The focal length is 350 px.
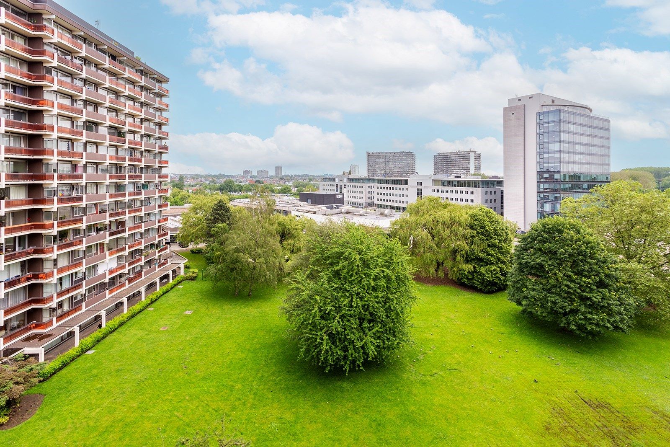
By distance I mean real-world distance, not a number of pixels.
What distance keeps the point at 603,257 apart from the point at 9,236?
4196 centimetres

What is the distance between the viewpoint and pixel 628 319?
25.2 metres

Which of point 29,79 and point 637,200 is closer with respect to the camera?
point 29,79

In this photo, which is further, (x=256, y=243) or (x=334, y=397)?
(x=256, y=243)

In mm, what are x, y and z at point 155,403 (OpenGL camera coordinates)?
(-9986, -9998, -19188)

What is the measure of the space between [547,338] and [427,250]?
16.2 meters

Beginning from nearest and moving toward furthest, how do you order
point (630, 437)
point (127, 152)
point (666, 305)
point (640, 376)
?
point (630, 437), point (640, 376), point (666, 305), point (127, 152)

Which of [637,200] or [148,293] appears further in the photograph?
[148,293]

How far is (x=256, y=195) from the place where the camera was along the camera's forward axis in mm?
44812

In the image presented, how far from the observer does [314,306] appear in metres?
20.7

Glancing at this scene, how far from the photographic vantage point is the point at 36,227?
80.0 feet

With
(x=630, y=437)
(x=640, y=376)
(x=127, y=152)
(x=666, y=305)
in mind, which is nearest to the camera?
(x=630, y=437)

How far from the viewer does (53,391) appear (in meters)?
20.4

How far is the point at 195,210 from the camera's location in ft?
182

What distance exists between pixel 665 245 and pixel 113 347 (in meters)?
45.1

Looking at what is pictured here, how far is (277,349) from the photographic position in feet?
83.5

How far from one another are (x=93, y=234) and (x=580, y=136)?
8396cm

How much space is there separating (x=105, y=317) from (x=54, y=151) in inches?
548

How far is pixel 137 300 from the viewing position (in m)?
35.5

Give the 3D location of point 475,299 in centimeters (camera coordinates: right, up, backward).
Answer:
(1490, -804, -3666)

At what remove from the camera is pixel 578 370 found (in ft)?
74.4

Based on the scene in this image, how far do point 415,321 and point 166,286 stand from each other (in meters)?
27.6

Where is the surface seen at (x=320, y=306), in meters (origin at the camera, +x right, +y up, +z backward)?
(-0.87, -4.99, -20.81)
